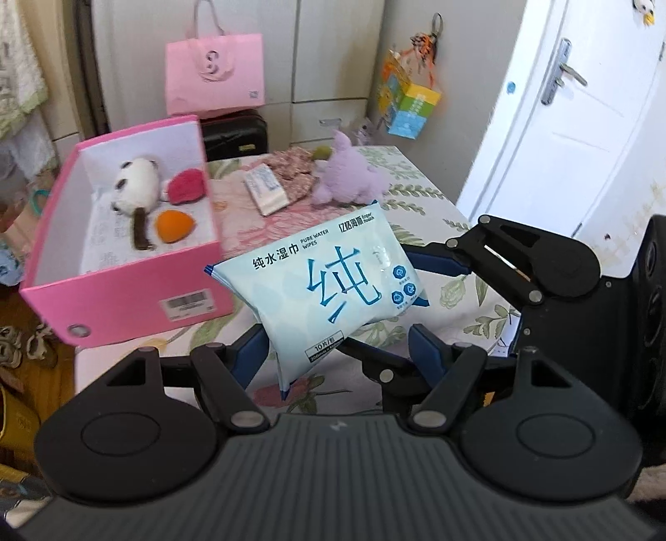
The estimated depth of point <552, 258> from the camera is 14 cm.
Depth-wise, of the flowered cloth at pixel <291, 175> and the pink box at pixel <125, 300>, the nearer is the pink box.
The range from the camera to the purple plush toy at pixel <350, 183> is 43 cm.
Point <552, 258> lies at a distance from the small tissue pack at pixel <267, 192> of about 36 cm.
